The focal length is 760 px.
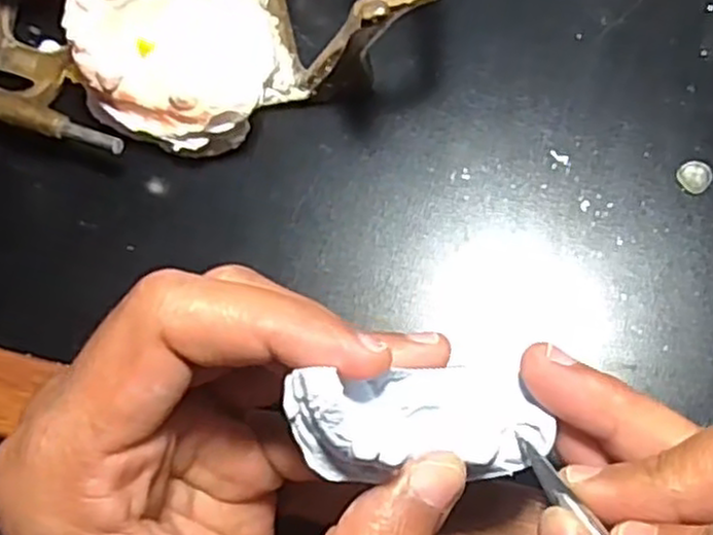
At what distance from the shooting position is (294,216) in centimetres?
25.4

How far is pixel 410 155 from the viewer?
0.837ft

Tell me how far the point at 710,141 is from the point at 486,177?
77 millimetres

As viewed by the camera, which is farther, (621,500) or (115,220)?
(115,220)

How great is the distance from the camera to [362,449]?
154mm

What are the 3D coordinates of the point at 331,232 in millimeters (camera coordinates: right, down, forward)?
(-7, -11, 251)

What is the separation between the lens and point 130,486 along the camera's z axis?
0.534ft

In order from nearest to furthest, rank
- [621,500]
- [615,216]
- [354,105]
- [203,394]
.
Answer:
1. [621,500]
2. [203,394]
3. [615,216]
4. [354,105]

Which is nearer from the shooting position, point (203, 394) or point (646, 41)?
point (203, 394)

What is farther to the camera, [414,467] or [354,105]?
[354,105]

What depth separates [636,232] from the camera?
9.25 inches

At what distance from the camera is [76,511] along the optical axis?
6.16 inches

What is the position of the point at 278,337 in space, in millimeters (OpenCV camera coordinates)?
(-15, 14, 156)

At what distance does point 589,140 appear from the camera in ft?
0.808

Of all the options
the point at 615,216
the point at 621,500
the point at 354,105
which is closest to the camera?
the point at 621,500

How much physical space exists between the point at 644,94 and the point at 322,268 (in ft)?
0.405

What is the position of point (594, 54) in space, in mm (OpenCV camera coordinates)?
(83, -74, 255)

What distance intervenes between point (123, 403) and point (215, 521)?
62mm

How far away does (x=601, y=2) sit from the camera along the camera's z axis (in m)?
0.261

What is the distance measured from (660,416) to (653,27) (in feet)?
0.502

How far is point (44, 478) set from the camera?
15.7 centimetres

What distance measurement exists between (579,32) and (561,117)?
0.113 feet

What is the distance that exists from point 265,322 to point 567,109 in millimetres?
145
